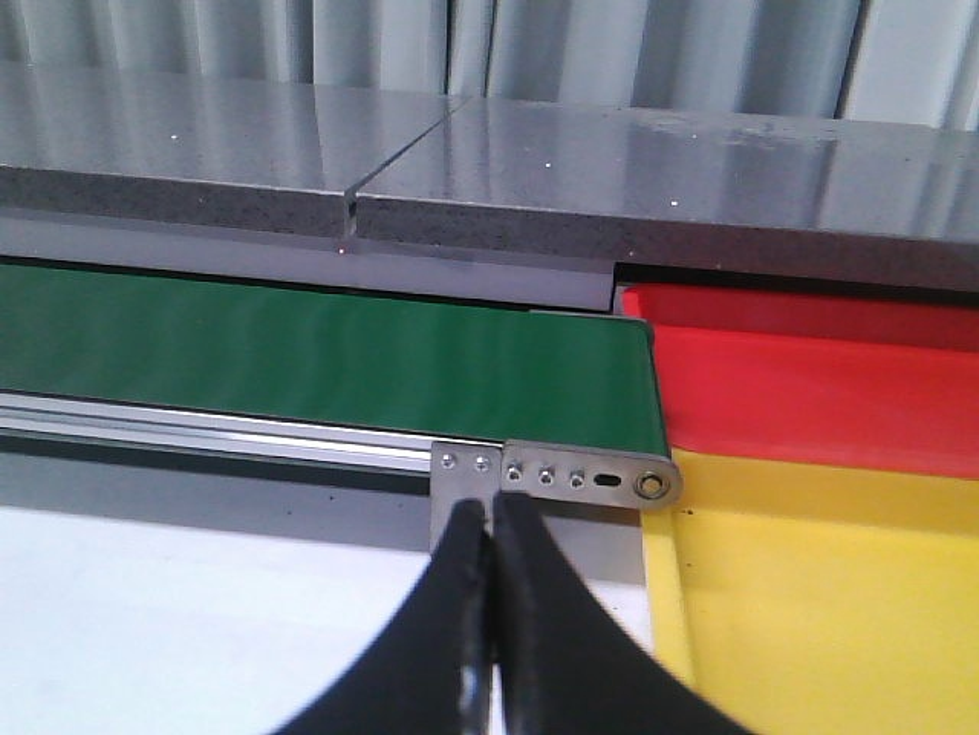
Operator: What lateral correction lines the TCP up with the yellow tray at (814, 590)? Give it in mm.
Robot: Best guess: 151 mm right.
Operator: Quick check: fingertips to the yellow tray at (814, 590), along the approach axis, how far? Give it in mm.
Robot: 200 mm along the approach axis.
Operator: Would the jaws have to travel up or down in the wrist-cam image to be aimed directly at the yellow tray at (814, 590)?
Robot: The gripper should go down.
